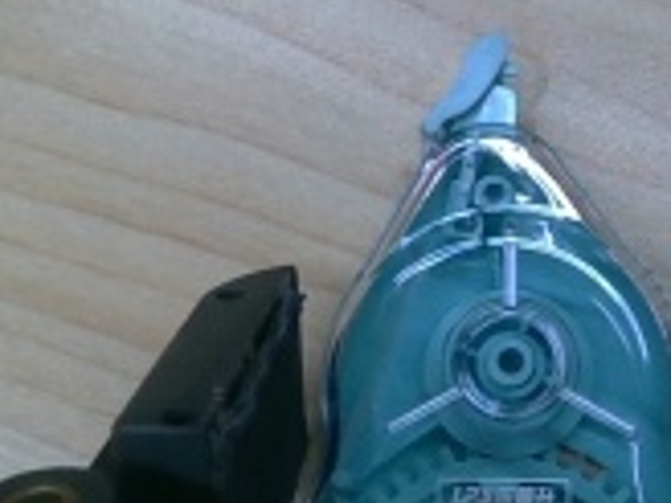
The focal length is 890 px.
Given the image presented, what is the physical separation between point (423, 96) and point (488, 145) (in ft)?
0.062

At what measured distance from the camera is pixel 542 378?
9.4 centimetres

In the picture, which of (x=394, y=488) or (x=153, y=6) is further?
(x=153, y=6)

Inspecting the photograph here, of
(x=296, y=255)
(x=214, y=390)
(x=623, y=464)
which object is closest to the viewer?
(x=214, y=390)

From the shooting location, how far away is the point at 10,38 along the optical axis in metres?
0.129

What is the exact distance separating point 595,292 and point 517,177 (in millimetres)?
16

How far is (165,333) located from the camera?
0.116 meters

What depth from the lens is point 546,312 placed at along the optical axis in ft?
0.313

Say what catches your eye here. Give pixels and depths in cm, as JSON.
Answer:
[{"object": "correction tape dispenser", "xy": [505, 492], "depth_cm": 9.0}]

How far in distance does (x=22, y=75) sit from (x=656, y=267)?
8.9cm

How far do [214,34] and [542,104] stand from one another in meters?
0.046

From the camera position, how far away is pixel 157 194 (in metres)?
0.121

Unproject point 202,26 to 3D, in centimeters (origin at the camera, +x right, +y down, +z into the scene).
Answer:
(-1.8, -3.1, 12.6)

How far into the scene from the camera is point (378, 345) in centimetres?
9.8

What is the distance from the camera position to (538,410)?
0.305 ft

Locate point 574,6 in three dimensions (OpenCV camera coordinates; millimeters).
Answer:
(33, -34, 119)

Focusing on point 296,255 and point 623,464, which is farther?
point 296,255

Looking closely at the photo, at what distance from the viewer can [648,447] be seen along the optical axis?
91 millimetres
